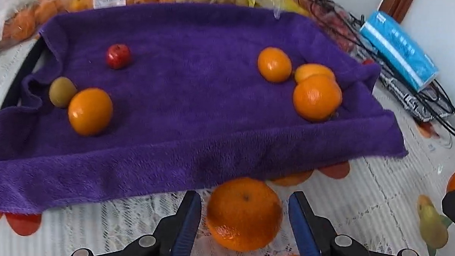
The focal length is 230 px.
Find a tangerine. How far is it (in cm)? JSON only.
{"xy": [243, 217], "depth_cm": 11.0}
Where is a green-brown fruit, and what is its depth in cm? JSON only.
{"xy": [62, 91], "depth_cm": 13.6}
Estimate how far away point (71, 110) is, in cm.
12.2
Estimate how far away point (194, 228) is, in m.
0.098
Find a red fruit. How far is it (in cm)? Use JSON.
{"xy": [117, 55], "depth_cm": 17.7}
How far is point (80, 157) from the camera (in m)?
0.097
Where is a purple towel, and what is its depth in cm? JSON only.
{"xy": [188, 118], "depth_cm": 17.3}
